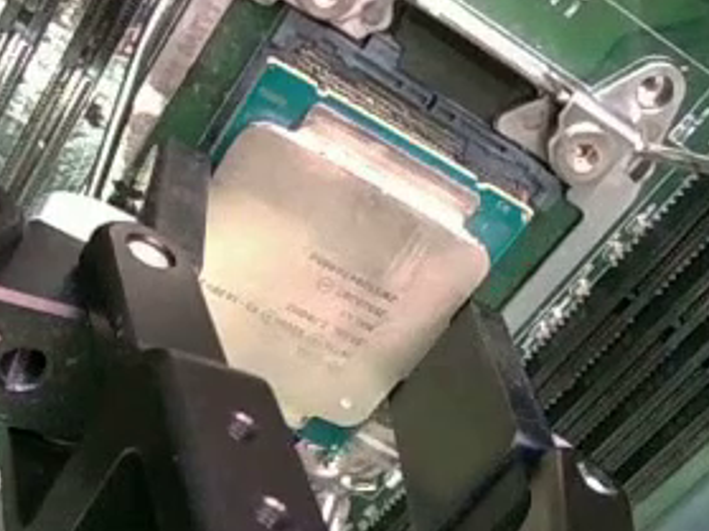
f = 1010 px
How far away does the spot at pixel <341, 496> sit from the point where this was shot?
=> 19.1 cm.
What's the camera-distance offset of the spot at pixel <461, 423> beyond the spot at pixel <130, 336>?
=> 4.7 cm.
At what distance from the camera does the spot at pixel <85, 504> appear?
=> 8.9 cm.
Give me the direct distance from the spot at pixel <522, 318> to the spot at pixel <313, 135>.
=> 5.5 cm.
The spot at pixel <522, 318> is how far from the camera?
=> 17.6 cm.
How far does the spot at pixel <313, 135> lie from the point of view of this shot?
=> 14.3 cm.
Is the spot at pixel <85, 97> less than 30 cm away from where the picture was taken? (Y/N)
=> Y.
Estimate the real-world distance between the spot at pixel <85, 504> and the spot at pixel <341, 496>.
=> 10.7 cm.
